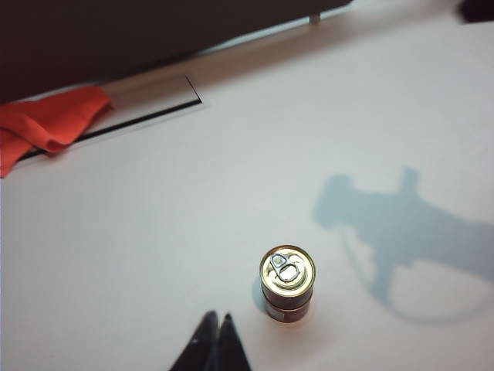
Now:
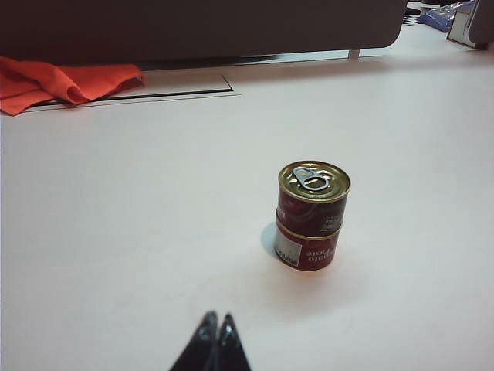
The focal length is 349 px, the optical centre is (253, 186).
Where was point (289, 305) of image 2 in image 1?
[279, 357]
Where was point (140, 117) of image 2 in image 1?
[121, 158]
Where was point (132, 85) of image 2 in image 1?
[103, 111]
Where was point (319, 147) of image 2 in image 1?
[290, 172]
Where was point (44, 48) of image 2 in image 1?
[4, 88]
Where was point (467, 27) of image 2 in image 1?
out of view
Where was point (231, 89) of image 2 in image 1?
[199, 99]
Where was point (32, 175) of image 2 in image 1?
[47, 256]
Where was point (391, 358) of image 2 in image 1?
out of view
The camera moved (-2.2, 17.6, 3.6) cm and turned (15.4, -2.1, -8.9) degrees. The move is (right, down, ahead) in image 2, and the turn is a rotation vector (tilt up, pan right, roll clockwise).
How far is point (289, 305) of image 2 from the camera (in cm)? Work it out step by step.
In image 1: (279, 357)
Lens distortion: small
Without the rotation = (279, 357) rotated by (-15.4, 2.1, 8.9) degrees = (258, 499)
Disparity in y = 499 - 305 = 194 px
Pixels from centre = 499 - 186 = 313 px
Depth = (focal length · move down - pixels from centre · move ahead) / disparity = (349 · 17.6 - 313 · 3.6) / 194 = (6142.4 - 1126.8) / 194 = 5015.6 / 194 = 25.9 cm
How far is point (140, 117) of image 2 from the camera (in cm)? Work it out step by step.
In image 1: (121, 158)
Lens distortion: small
Without the rotation = (121, 158) rotated by (-15.4, 2.1, 8.9) degrees = (133, 233)
Disparity in y = 233 - 117 = 116 px
Pixels from centre = 233 - 186 = 47 px
Depth = (focal length · move down - pixels from centre · move ahead) / disparity = (349 · 17.6 - 47 · 3.6) / 116 = (6142.4 - 169.2) / 116 = 5973.2 / 116 = 51.5 cm
